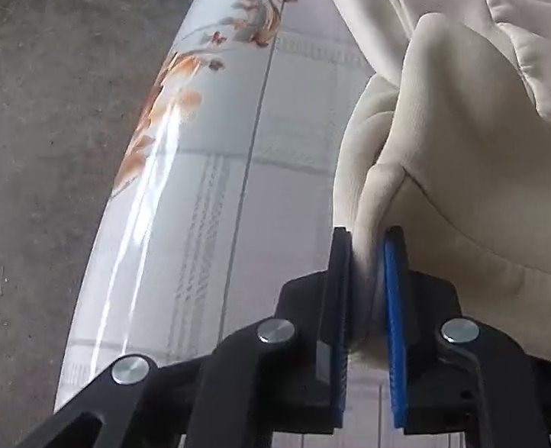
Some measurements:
[INFO] distance camera to the point at (83,165) (cm): 77.0
[INFO] the point at (465,329) distance from the point at (463,178) (cm): 7.9
[INFO] the point at (214,71) depth (from camera) (cm): 25.1
[INFO] lens-to-point at (465,329) distance (cm): 7.9
[INFO] range to the point at (192,230) (cm): 20.7
[INFO] true distance the point at (24,300) to the point at (192,230) (cm): 59.3
[INFO] depth separation the point at (262,47) to the point at (24,300) (cm): 39.8
